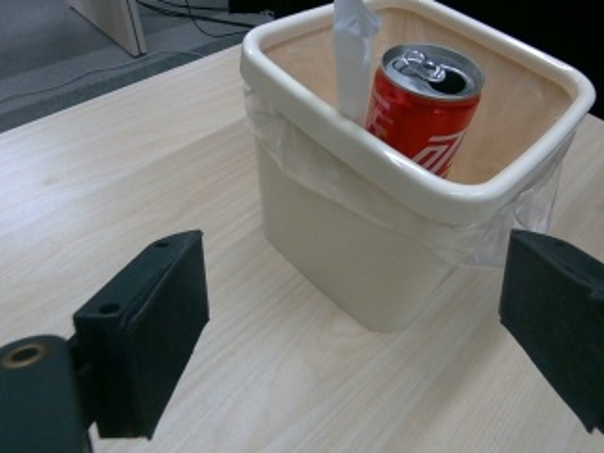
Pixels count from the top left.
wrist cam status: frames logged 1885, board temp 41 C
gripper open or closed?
The gripper is open.

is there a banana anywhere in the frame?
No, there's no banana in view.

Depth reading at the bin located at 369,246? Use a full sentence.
The bin located at 369,246 appears at a camera distance of 0.222 metres.

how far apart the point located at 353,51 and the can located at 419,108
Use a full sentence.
The segment joining the point located at 353,51 and the can located at 419,108 has a length of 0.061 metres.

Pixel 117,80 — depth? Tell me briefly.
The camera depth at pixel 117,80 is 1.530 metres.

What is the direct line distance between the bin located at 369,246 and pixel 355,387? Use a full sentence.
The distance from the bin located at 369,246 to pixel 355,387 is 0.098 metres.

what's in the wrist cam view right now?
A small cream bin with a clear liner sits on a light wood-look table between dark gripper fingers, with a red drink can and something white inside it.

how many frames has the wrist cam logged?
It has logged 1885 frames.

